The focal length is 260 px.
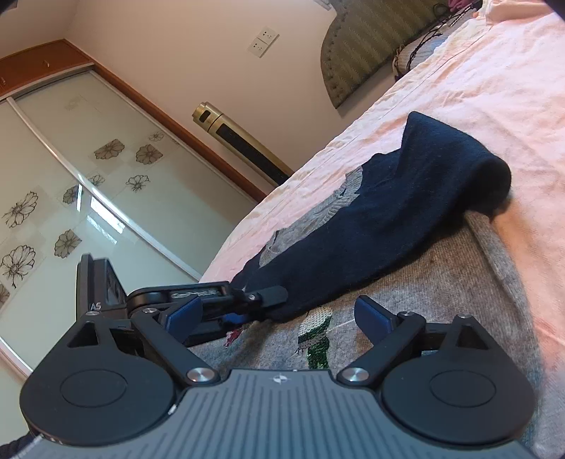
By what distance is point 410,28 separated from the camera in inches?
32.55

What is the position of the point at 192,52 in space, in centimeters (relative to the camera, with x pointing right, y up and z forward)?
(-50.5, 107.0, 119.4)

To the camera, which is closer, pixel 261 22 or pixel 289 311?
pixel 289 311

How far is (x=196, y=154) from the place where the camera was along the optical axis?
61.48 inches

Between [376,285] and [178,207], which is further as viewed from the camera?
[178,207]

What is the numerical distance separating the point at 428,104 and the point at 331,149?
1.031 feet

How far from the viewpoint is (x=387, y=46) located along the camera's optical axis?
3.031ft

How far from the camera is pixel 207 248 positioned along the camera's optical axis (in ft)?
4.082

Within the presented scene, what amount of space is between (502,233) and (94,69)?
2.254 metres

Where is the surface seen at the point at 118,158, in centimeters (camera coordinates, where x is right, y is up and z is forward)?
(-84.5, 41.0, 115.4)

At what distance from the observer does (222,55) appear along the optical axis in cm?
117.9

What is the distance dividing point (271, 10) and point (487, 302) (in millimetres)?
1489

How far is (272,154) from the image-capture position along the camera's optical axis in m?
1.316

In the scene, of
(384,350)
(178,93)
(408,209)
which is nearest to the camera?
(384,350)

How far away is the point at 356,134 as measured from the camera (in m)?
0.474

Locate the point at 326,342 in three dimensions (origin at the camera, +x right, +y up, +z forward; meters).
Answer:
(0.032, -0.072, 0.166)

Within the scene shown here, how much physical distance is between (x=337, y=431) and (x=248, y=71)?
4.918ft

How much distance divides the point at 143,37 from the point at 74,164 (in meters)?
0.963

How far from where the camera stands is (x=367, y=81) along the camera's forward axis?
3.565 ft

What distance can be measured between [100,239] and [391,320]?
109.6 cm

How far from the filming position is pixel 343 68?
106.6 cm

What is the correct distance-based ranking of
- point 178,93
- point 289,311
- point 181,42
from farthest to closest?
point 178,93 > point 181,42 > point 289,311

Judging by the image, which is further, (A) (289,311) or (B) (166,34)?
(B) (166,34)
